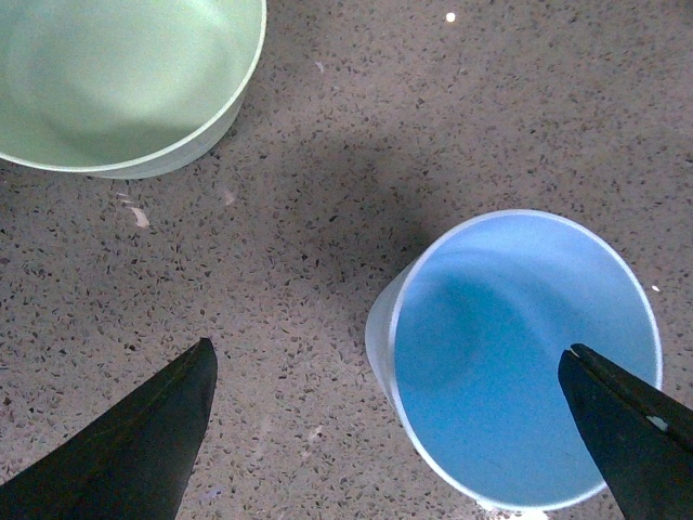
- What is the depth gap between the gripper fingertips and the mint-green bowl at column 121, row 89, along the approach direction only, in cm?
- 11.9cm more.
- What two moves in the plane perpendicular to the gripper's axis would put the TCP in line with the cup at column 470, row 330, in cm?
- It's 4.7cm right and 5.3cm down in the gripper's frame.
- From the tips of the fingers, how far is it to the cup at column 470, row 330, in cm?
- I'd put it at 10.4cm.
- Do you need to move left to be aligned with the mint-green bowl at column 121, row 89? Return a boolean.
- True
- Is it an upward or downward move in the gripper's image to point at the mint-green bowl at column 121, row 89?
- Camera frame says up.
